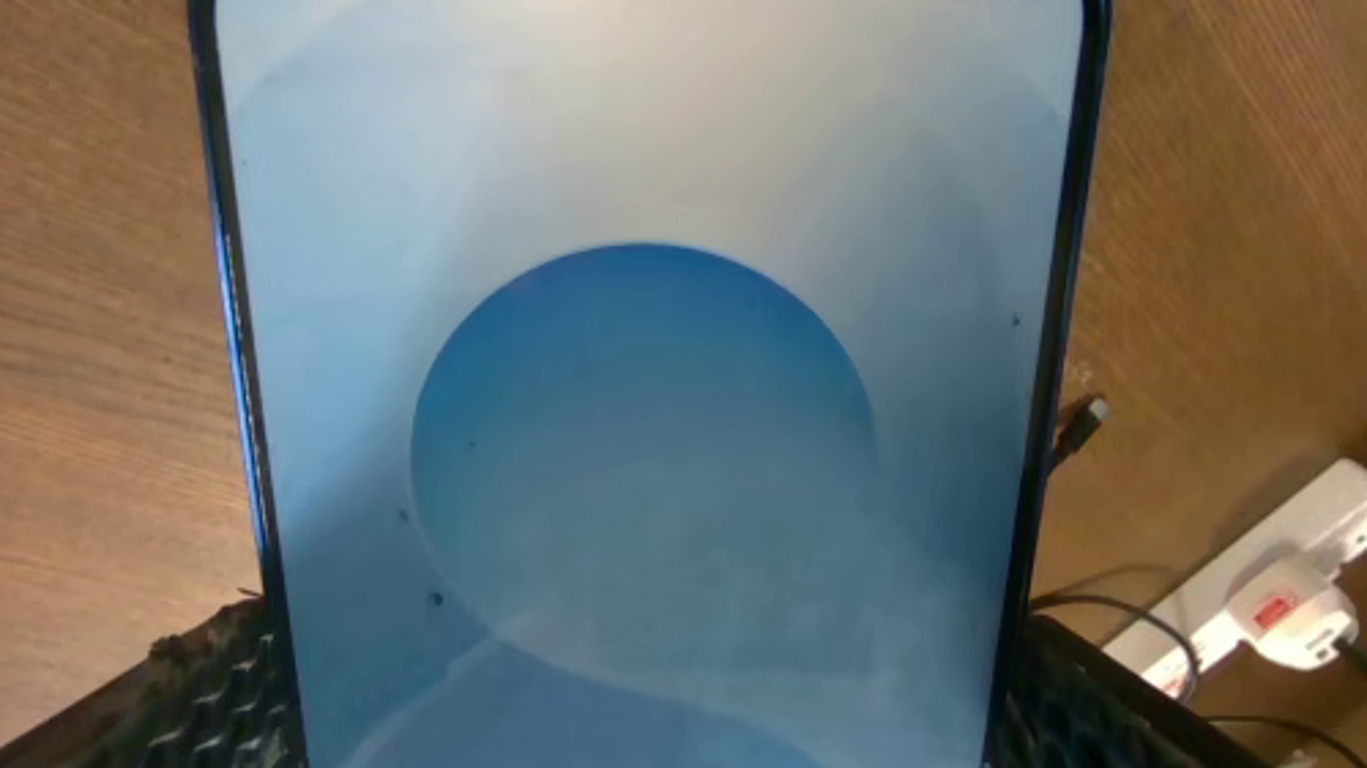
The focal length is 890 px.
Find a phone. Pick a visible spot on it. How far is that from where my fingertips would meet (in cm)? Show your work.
Where the fingertips would meet: at (655, 659), depth ≈ 9.5 cm
Phone: at (652, 148), depth ≈ 7.9 cm
Forward = object depth - fingertip depth = 7.9 - 9.5 = -1.6 cm
Right of the fingertips ≈ 0.0 cm
Down from the fingertips ≈ -5.1 cm
Straight-line distance = sqrt(forward^2 + right^2 + down^2) = sqrt((-1.6)^2 + 0.0^2 + (-5.1)^2) = 5.3 cm
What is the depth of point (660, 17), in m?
0.076
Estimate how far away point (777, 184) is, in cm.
7.9
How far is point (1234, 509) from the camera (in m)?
0.470
